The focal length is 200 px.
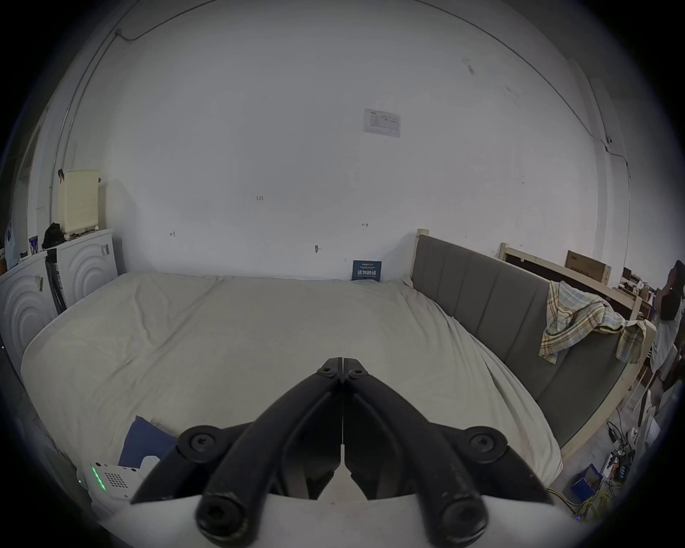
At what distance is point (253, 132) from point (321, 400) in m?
1.301

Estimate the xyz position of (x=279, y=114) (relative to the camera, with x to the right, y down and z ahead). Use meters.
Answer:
(-0.363, -0.915, 0.891)

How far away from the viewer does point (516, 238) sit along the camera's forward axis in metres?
1.299

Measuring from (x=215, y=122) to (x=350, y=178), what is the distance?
93.3 centimetres

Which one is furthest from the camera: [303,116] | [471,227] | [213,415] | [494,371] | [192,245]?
[471,227]

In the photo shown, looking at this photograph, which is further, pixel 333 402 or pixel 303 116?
pixel 303 116

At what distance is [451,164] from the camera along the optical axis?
3.550 ft

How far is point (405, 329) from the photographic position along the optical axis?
679 millimetres

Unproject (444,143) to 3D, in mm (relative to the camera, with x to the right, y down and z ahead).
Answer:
(666, -852, 1034)

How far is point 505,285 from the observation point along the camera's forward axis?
47.8 cm

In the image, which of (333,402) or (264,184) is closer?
(333,402)

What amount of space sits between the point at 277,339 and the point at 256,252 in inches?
27.35

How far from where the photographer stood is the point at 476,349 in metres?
0.515

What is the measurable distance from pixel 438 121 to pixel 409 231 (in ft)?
2.599

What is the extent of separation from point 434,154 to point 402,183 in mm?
315

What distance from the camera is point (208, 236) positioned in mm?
1056

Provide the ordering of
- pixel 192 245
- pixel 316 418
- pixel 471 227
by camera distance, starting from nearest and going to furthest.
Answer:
pixel 316 418 → pixel 192 245 → pixel 471 227

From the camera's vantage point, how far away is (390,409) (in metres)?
0.063

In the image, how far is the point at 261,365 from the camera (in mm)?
483

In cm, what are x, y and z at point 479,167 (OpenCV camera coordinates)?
(97.8, -76.2, 109.9)

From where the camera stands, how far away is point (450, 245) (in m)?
0.805

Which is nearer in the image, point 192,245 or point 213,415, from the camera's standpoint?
point 213,415

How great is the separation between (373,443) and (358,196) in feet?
3.802
